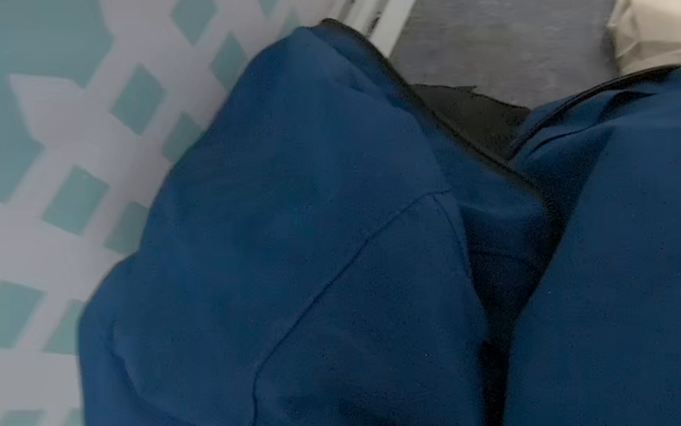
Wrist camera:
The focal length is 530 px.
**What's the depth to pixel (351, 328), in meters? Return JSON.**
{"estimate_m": 0.160}

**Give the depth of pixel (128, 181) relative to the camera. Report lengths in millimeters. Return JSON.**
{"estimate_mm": 334}

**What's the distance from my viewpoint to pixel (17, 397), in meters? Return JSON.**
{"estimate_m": 0.317}

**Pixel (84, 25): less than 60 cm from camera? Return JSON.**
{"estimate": true}

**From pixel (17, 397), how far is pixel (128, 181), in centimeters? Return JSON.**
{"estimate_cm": 11.8}

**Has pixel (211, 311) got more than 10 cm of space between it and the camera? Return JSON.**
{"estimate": true}

